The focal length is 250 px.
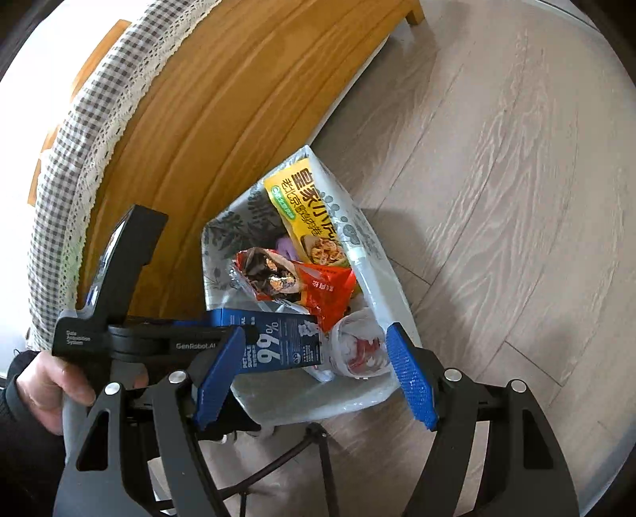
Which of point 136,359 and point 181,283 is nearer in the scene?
point 136,359

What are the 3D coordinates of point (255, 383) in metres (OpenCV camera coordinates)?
(-0.079, 0.156, 0.285)

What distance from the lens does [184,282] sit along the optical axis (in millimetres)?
411

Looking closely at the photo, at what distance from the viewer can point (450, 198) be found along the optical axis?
350 millimetres

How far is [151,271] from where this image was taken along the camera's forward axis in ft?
1.131

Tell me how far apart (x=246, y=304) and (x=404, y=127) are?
43.6cm

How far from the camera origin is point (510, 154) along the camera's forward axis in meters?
0.294

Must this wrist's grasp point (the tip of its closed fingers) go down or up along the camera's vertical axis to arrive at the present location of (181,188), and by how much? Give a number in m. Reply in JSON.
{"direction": "up", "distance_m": 0.151}

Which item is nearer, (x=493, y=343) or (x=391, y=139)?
(x=493, y=343)

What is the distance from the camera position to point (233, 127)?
330mm

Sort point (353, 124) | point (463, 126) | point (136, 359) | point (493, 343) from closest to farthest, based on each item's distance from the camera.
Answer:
1. point (136, 359)
2. point (493, 343)
3. point (463, 126)
4. point (353, 124)

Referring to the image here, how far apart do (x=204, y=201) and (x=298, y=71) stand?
28.6 centimetres

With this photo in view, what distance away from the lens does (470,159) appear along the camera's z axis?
335 millimetres

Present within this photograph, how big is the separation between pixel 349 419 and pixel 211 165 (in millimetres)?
493

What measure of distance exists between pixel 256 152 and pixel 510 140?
18.08 inches

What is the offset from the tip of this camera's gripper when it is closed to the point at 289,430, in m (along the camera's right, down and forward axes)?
(-0.060, 0.332, 0.322)

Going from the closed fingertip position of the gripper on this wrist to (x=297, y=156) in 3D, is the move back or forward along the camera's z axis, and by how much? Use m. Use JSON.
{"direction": "forward", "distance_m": 0.122}

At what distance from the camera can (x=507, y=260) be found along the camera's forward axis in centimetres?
28.8

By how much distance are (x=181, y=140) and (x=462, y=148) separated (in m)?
0.458

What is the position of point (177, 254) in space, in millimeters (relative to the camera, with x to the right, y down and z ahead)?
(-238, -16, 371)

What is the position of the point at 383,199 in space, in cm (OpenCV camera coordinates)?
(11.9, -11.5, 41.6)

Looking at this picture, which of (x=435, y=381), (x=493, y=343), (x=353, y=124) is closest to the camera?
(x=435, y=381)

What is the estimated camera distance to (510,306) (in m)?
0.273

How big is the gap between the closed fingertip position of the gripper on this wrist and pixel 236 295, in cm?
23.9

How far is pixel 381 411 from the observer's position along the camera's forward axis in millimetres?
349

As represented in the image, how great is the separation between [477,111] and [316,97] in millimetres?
321
